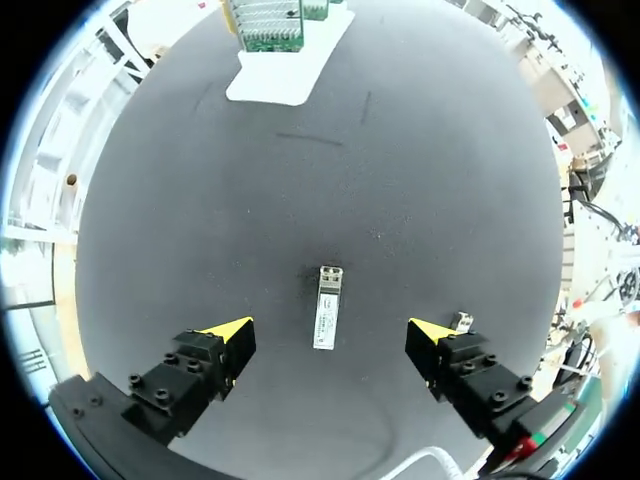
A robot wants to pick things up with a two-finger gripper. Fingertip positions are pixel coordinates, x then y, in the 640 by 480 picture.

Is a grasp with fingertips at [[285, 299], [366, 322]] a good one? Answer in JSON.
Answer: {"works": true}

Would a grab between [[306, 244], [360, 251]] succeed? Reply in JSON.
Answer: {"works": false, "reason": "misses"}

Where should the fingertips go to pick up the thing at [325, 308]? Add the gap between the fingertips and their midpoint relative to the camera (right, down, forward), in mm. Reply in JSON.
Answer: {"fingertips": [[300, 305], [353, 310]], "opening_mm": 36, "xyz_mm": [-2, 43, 137]}

